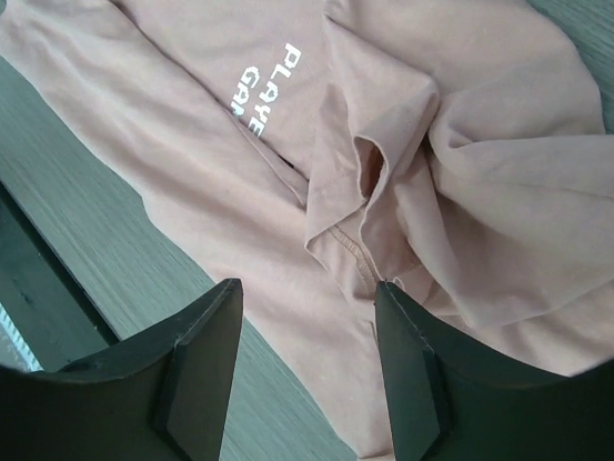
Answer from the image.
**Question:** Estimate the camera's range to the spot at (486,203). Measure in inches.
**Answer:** Approximately 8.1in

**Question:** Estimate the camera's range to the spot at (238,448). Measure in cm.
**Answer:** Approximately 33.9cm

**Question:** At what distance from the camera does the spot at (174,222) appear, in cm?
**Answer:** Approximately 31.8cm

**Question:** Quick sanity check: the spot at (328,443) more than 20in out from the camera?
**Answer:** No

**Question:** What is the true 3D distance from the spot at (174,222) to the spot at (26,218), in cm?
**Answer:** Approximately 25.4cm

